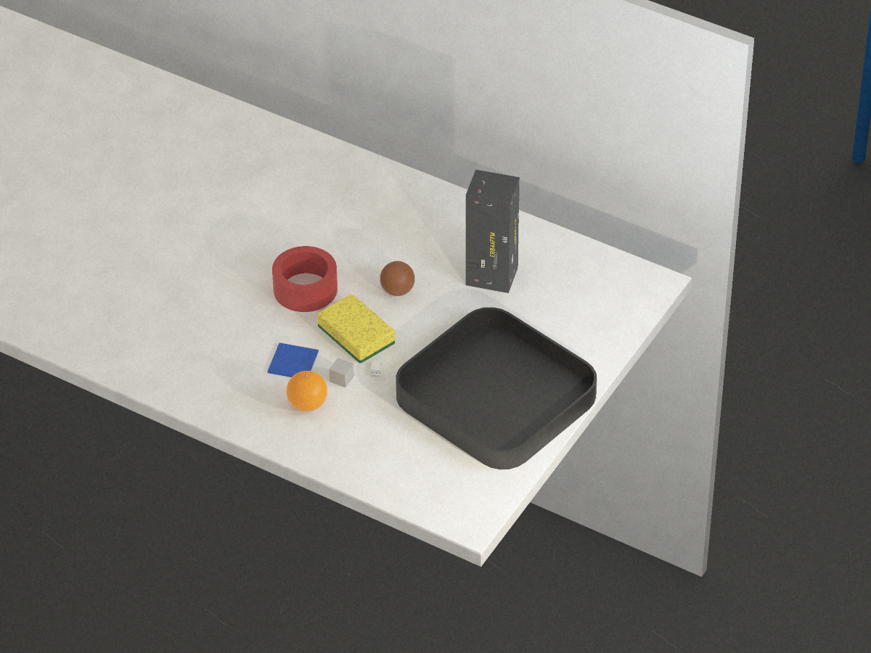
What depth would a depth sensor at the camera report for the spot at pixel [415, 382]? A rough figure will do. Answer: Somewhere near 455 cm.
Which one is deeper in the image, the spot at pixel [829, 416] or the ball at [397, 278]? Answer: I think the spot at pixel [829, 416].
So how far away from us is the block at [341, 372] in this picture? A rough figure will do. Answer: 453 cm.
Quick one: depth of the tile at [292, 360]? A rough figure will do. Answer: It's about 459 cm away.
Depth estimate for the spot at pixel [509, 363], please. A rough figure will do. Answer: It's about 458 cm away.
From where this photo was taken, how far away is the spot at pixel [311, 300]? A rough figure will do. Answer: Depth: 465 cm.
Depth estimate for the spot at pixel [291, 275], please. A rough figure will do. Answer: Somewhere near 473 cm.
